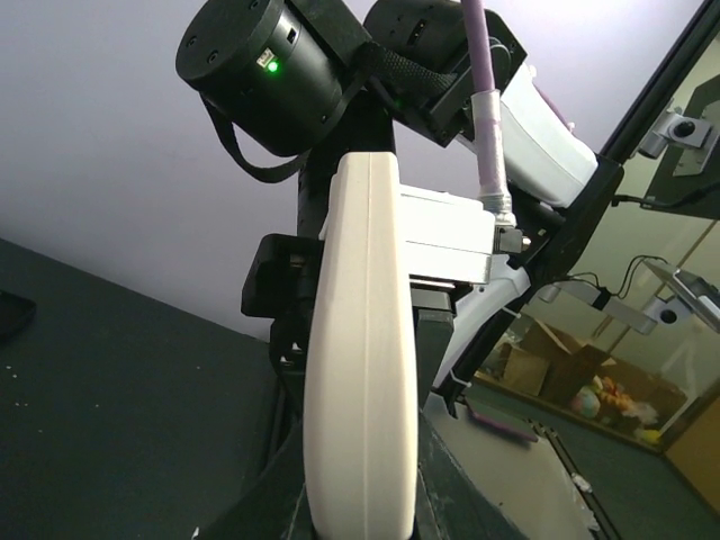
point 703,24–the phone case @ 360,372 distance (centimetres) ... 79.9
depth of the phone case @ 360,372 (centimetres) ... 6.4
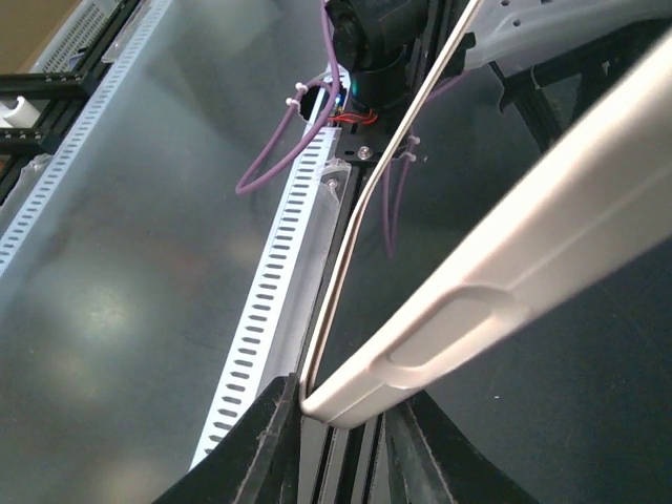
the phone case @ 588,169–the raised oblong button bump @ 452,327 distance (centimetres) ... 2.5
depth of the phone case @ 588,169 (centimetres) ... 3.6
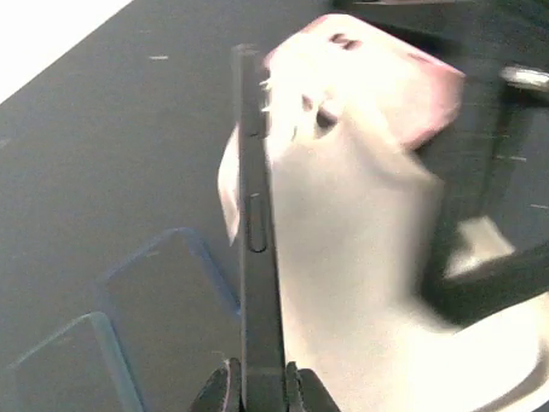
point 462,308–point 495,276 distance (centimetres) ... 1.3
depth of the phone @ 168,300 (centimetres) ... 29.2
